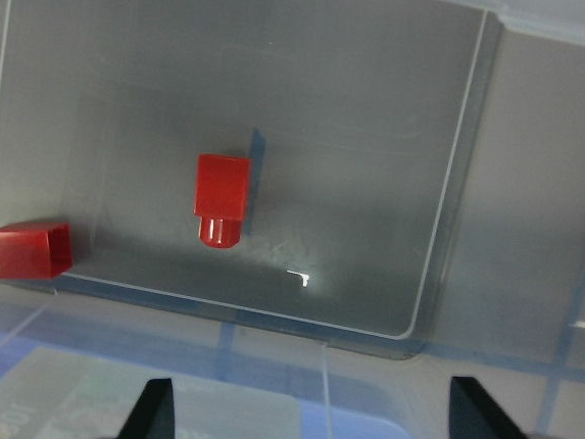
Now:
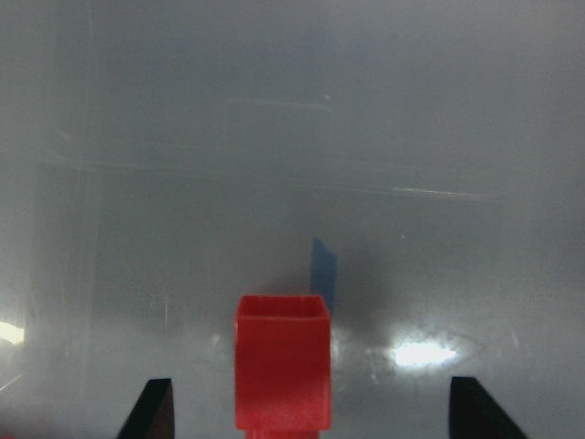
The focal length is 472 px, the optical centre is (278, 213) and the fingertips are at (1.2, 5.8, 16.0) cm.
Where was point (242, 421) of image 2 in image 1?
[199, 211]
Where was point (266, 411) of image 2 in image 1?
[212, 206]
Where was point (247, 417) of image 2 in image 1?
[202, 209]
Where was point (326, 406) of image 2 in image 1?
[243, 208]
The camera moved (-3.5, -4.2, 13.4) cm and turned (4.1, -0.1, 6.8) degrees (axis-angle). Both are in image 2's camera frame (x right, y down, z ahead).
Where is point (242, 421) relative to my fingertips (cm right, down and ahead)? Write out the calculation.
Same point in image 1: (199, 211)
Lens distortion: small
With the camera's turn undone = (199, 211) rotated by (-4.1, 0.1, -6.8) degrees = (202, 254)
Shift in y = 254 - 421 = -167 px
Pixels from centre = 254 - 213 = 41 px
Depth = (focal length * move down - pixels from centre * move ahead) / shift = (472 * (-4.2) - 41 * 13.4) / (-167) = (-1982.4 - 549.4) / (-167) = -2531.8 / (-167) = 15.2 cm
Right of the camera = (x - centre x) * depth / focal length = (242 - 278) * 15.2 / 472 = -1.2 cm
Down from the camera = (y - centre y) * depth / focal length = (421 - 213) * 15.2 / 472 = 6.7 cm
From the fingertips = (right, down, depth) - fingertips = (-1.2, 6.7, 15.2) - (1.2, 5.8, 16.0) = (-2.4, 0.9, -0.8) cm
Would closing now pinch that exact spot? maybe
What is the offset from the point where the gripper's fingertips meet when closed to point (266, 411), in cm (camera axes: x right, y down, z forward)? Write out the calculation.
Same point in image 1: (212, 206)
Lens distortion: small
With the camera's turn undone = (212, 206) rotated by (-4.1, 0.1, -6.8) degrees = (214, 248)
Shift in y = 248 - 411 = -163 px
Pixels from centre = 248 - 213 = 35 px
Depth = (focal length * move down - pixels from centre * move ahead) / shift = (472 * (-4.2) - 35 * 13.4) / (-163) = (-1982.4 - 469) / (-163) = -2451.4 / (-163) = 15.0 cm
Right of the camera = (x - centre x) * depth / focal length = (266 - 278) * 15.0 / 472 = -0.4 cm
Down from the camera = (y - centre y) * depth / focal length = (411 - 213) * 15.0 / 472 = 6.3 cm
From the fingertips = (right, down, depth) - fingertips = (-0.4, 6.3, 15.0) - (1.2, 5.8, 16.0) = (-1.6, 0.5, -1.0) cm
Would closing now pinch that exact spot? yes
